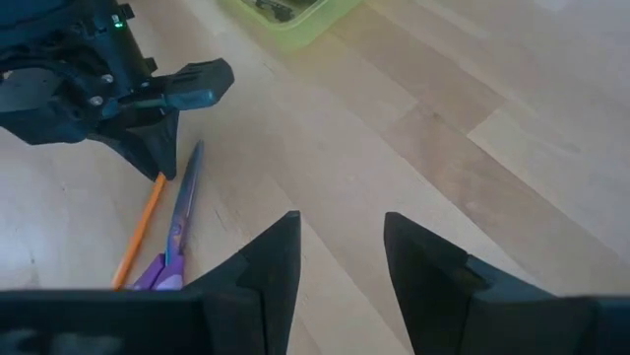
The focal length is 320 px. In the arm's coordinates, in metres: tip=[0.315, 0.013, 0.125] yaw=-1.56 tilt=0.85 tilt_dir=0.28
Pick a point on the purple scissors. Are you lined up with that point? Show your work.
Purple scissors: at (162, 275)
Spot straight below the gripper: (384, 281)
Offset right in the picture ≈ -0.176 m
Offset up in the picture ≈ 0.007 m
Picture right, in the arm's axes = (cos(yaw), sin(yaw)) = (cos(-1.56), sin(-1.56)) = (0.011, -1.000)
Picture up, in the arm's axes = (-sin(yaw), cos(yaw)) = (1.000, 0.011)
Move = offset right * picture right + offset up * picture up = -0.176 * (0.011, -1.000) + 0.007 * (1.000, 0.011) = (0.005, 0.176) m
Target = tip + move = (0.315, 0.013) + (0.005, 0.176) = (0.320, 0.189) m
Length of the move = sqrt(0.005^2 + 0.176^2) = 0.176 m
Lined up (within 0.02 m)? 0.176 >= 0.02, so no
